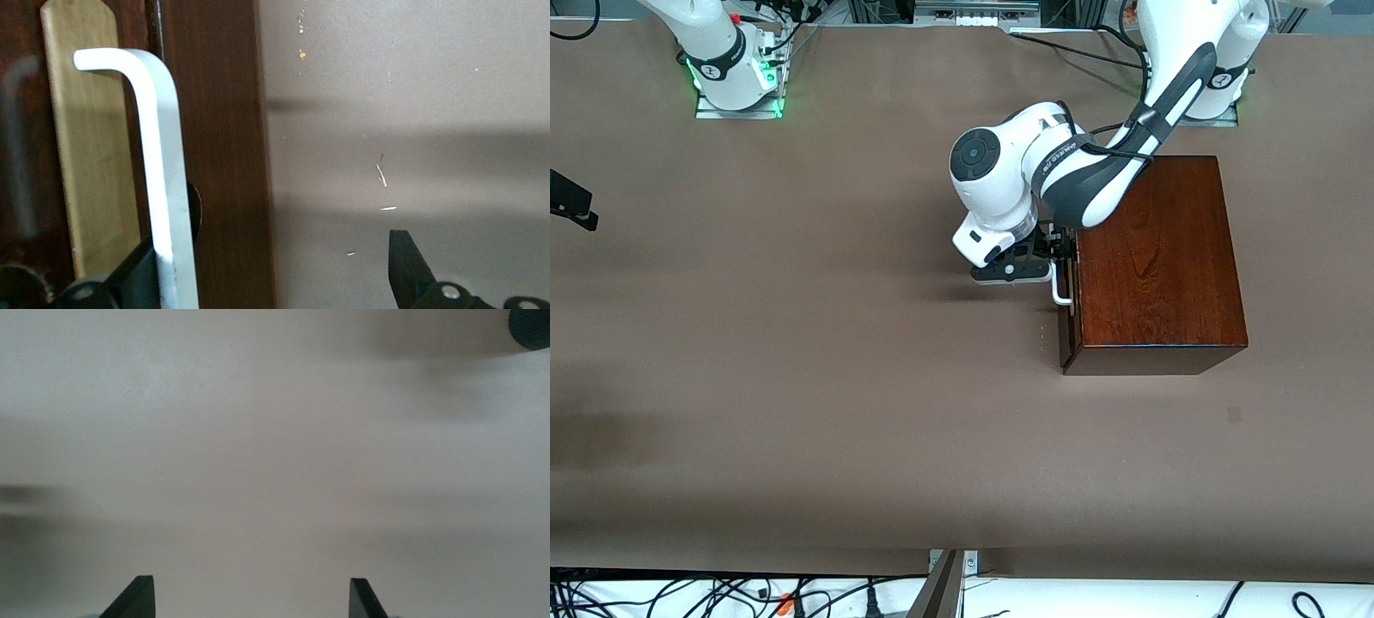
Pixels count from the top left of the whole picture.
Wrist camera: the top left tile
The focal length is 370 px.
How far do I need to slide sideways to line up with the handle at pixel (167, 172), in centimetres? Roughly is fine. Just about 4 centimetres to the left.
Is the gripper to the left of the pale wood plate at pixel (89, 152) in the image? nope
